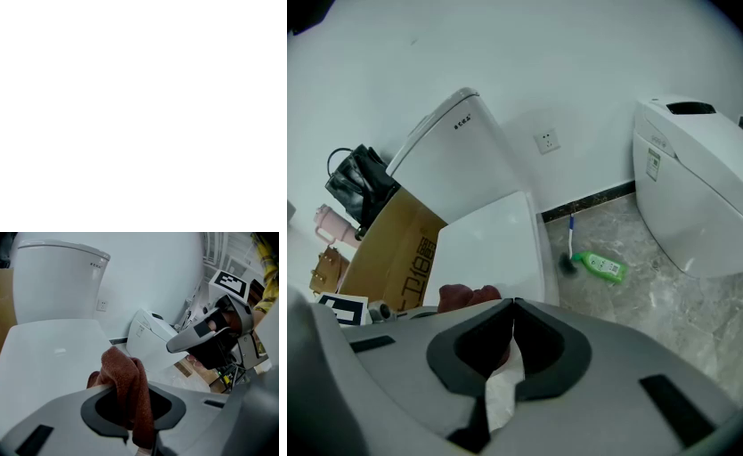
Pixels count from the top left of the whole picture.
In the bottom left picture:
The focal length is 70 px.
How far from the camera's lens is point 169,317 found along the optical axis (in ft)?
5.466

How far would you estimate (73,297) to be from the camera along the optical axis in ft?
0.637

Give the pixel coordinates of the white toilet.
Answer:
(48, 353)

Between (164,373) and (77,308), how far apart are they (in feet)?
3.348

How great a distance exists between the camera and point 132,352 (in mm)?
850

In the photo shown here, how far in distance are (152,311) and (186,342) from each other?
0.758 m

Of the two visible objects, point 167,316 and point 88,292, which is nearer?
point 88,292

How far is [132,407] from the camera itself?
70 mm

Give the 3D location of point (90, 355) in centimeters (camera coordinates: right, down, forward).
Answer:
(-13.1, 3.1, 17.5)

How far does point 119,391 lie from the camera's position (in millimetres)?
71

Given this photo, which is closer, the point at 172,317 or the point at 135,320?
the point at 135,320

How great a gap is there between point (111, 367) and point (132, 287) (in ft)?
2.362

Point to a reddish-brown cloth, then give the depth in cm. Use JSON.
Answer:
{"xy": [122, 368], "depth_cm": 7.8}

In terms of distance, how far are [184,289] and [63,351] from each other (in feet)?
6.815

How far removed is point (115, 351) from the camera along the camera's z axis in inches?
3.45

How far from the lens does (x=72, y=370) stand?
124 millimetres

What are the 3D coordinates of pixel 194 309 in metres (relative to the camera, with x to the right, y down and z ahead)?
(1.578, -0.996, 1.817)

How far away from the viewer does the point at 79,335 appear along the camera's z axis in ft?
0.640

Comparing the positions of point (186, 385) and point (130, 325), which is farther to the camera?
point (186, 385)
